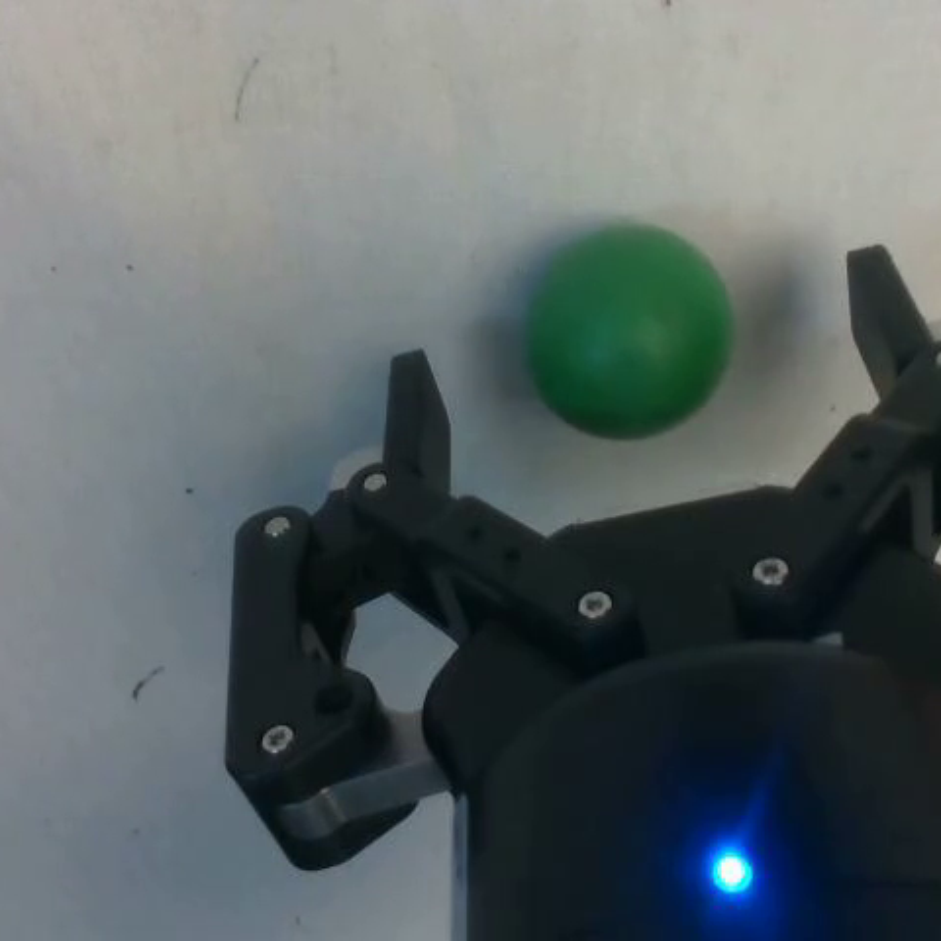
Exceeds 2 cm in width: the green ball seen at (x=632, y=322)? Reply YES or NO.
YES.
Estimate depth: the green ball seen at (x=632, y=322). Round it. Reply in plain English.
I'd estimate 22 cm.
